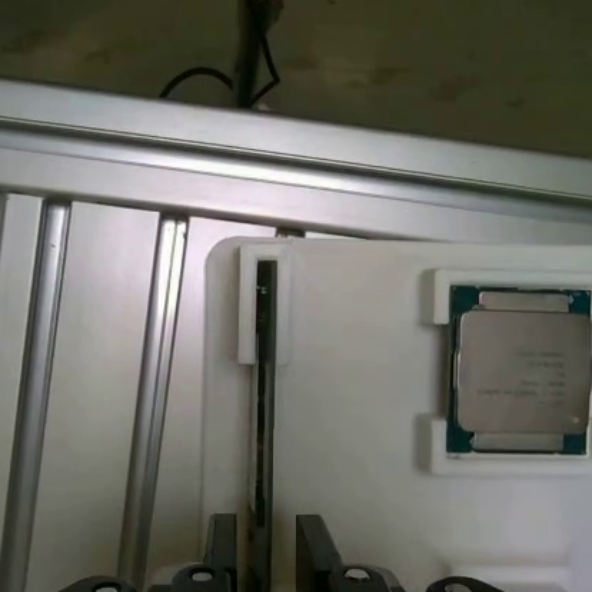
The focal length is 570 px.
Operator: Do you know how wide the square silver processor chip is?
Robot: Looks like 1.7 inches.
